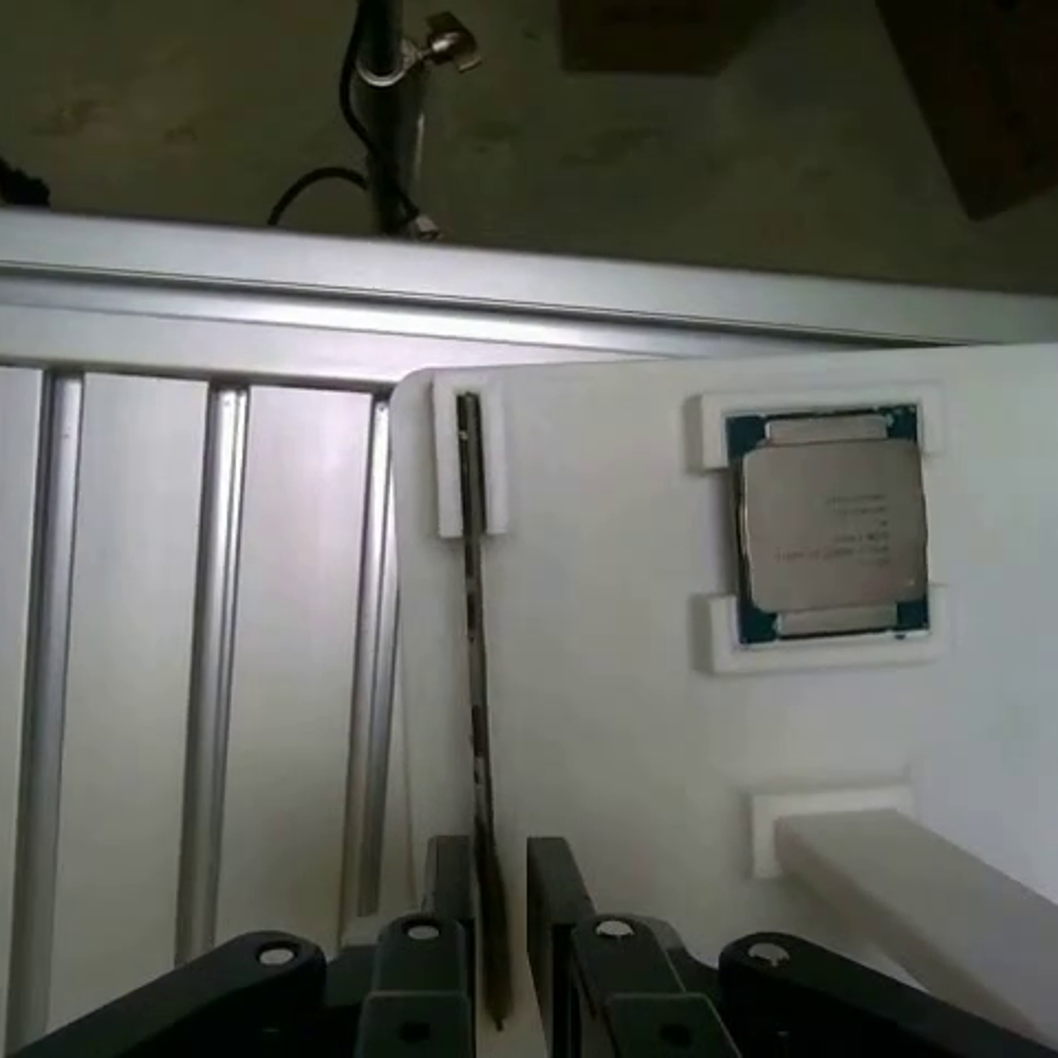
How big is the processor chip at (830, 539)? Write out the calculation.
True size ≈ 5.1 cm
Opposite edges: (823, 412), (836, 635)
Apparent size = √((836 − 823)² + (635 − 412)²) = 223 px
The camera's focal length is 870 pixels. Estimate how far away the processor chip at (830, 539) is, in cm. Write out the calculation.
Distance = focal length × true size / apparent size = 870 × 5.1 / 223 = 19.9 cm
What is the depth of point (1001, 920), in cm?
14.5
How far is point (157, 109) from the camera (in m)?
1.044
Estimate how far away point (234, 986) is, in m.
0.091
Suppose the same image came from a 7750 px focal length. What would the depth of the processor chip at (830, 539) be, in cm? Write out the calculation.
Distance = focal length × true size / apparent size = 7750 × 5.1 / 223 = 177.2 cm
